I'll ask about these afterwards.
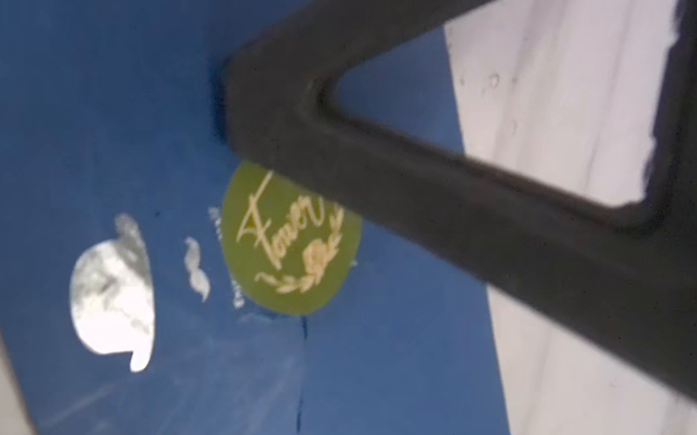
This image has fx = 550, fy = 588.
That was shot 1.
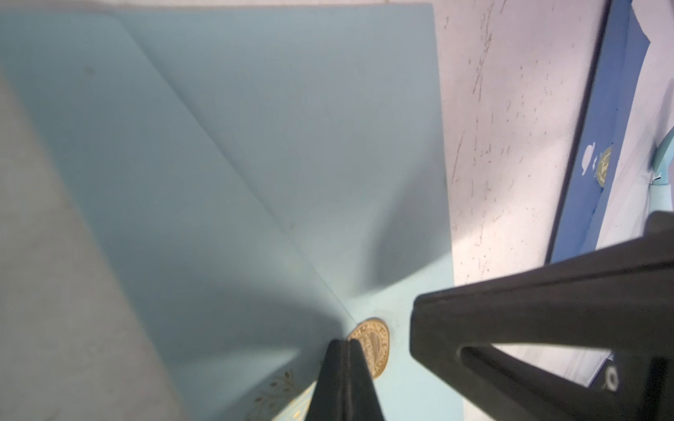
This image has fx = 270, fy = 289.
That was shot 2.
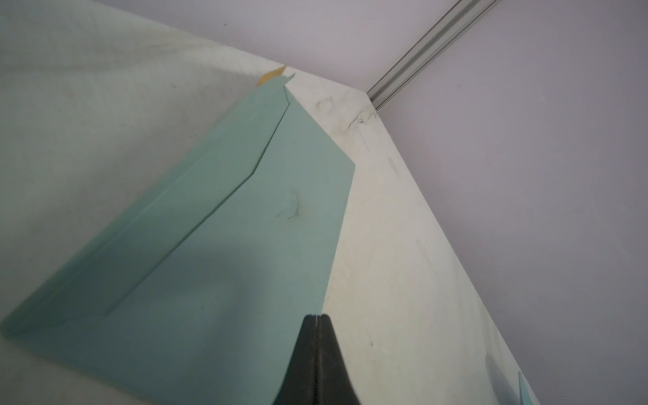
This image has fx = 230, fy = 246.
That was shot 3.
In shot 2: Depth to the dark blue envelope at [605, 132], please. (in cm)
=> roughly 19.0 cm
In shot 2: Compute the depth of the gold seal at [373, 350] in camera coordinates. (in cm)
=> roughly 11.1 cm
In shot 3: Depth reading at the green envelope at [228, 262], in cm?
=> roughly 12.0 cm
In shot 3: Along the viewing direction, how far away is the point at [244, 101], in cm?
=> roughly 18.1 cm
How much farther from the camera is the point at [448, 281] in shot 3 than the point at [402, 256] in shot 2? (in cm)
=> 18.9 cm
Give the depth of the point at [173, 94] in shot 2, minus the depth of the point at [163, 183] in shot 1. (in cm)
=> -3.0 cm
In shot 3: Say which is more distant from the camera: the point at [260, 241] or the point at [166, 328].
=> the point at [260, 241]
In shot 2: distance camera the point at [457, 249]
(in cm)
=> roughly 13.0 cm
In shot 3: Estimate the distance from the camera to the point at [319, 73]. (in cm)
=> roughly 32.3 cm
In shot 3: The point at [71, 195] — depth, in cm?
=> roughly 9.1 cm
